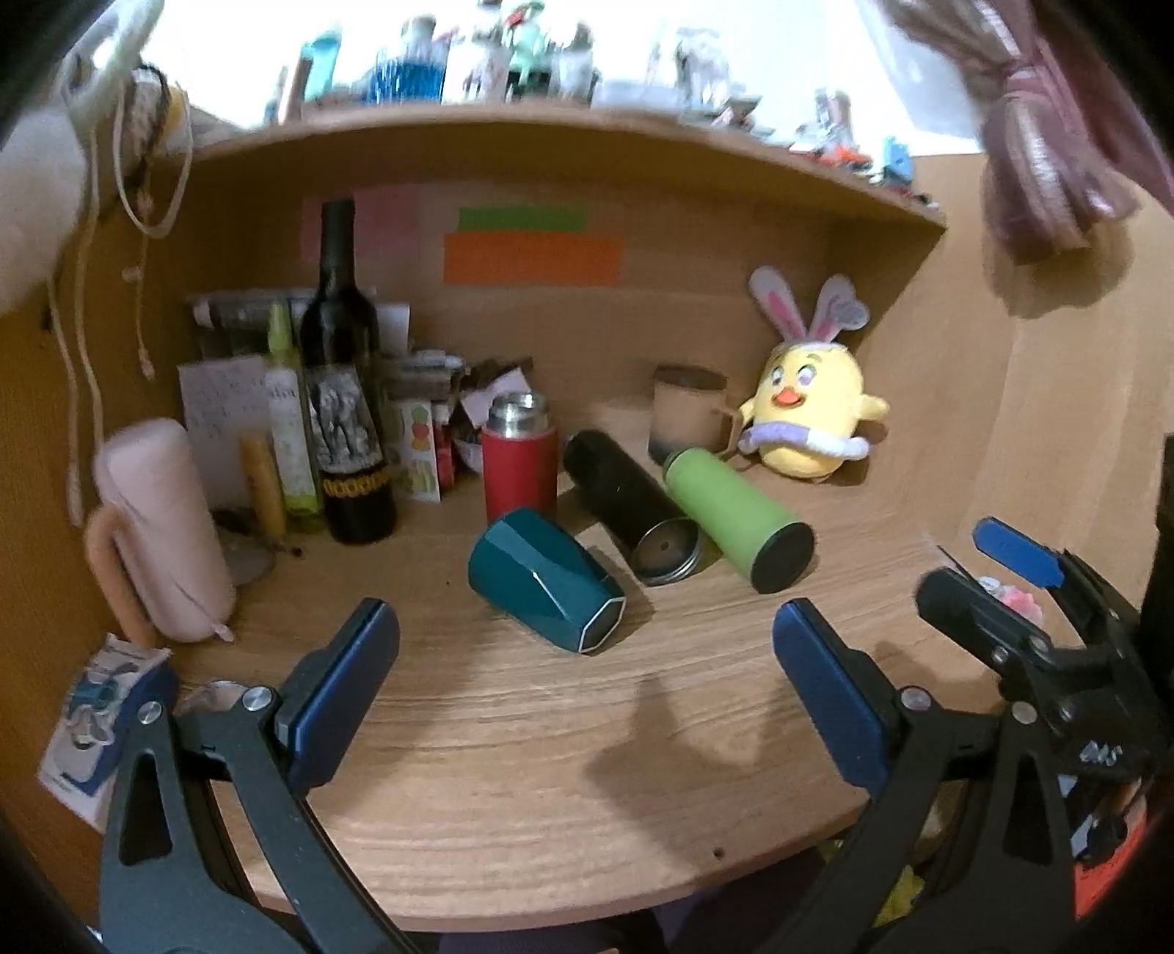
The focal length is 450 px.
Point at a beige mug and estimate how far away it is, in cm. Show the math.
Position in the image: (687, 411)
Edge pixels: (652, 413), (735, 418)
Size in the image = √((735 - 652)² + (418 - 413)²) = 83 px
Real size ≈ 9.9 cm
Distance from the camera = focal length · real size / size in the image = 450 · 9.9 / 83 = 53.7 cm
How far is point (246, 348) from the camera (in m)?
0.323
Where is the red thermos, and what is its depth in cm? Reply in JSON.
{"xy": [518, 455], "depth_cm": 33.6}
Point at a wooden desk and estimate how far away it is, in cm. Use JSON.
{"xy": [558, 771], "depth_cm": 19.8}
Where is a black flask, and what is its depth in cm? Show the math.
Position in the image: (632, 499)
Edge pixels: (604, 526), (660, 485)
Size in the image = √((660 - 604)² + (526 - 485)²) = 69 px
Real size ≈ 5.7 cm
Distance from the camera = focal length · real size / size in the image = 450 · 5.7 / 69 = 37.2 cm
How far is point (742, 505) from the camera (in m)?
0.353
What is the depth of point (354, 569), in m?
0.337
